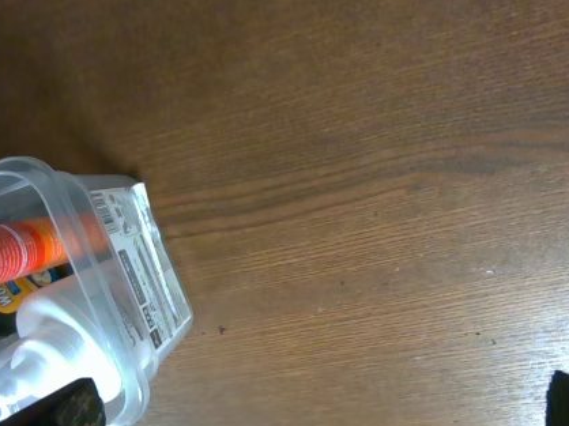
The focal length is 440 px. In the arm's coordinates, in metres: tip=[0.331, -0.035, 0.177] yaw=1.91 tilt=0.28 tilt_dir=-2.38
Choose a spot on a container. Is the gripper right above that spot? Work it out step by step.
Container: at (10, 191)
Going straight down, the gripper lands at: (343, 245)
Offset right in the image ≈ -0.145 m
Offset up in the image ≈ 0.039 m
Image right, in the arm's axes = (cos(yaw), sin(yaw)) = (cos(1.91), sin(1.91)) = (-0.333, 0.943)
Image up, in the arm's axes = (-sin(yaw), cos(yaw)) = (-0.943, -0.333)
Move = offset right · image right + offset up · image up = -0.145 · (-0.333, 0.943) + 0.039 · (-0.943, -0.333) = (0.012, -0.150) m
Goal = tip + move = (0.331, -0.035) + (0.012, -0.150) = (0.343, -0.185) m
Distance to move = √(0.012² + (-0.150)²) = 0.150 m
Lined up (within 0.02 m)? 0.150 ≥ 0.02, so no
